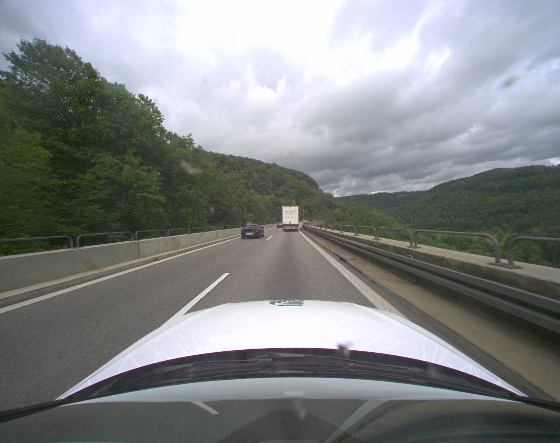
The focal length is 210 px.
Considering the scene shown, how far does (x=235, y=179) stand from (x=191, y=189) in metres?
25.1

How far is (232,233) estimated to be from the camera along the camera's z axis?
907 inches

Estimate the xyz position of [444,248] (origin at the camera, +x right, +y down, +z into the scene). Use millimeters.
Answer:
(3217, 555, 4198)

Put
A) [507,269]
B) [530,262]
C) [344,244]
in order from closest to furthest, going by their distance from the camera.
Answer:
[507,269]
[530,262]
[344,244]

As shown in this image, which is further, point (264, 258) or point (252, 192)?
point (252, 192)

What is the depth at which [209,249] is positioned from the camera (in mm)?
11922

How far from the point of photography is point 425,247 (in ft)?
14.8

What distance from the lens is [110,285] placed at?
5.28m

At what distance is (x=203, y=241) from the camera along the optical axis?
1515 centimetres

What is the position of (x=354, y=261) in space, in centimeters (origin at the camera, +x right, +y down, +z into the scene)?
(238, 136, 706)

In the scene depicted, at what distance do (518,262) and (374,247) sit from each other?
3597 mm

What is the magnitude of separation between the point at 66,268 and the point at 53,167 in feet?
68.4

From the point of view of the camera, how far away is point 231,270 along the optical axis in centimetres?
660

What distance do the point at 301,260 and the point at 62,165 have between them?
25.7 meters

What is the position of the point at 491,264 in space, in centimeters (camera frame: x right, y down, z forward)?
(278, 58, 280)

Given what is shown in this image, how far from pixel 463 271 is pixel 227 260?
280 inches

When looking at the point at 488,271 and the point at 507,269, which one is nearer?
the point at 507,269

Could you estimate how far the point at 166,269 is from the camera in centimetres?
697

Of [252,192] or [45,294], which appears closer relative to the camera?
[45,294]

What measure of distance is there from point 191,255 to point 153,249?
1.63 m

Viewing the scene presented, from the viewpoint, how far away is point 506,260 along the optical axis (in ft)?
8.81

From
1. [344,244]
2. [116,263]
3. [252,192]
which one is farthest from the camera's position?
[252,192]

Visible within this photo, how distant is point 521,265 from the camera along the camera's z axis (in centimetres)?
258
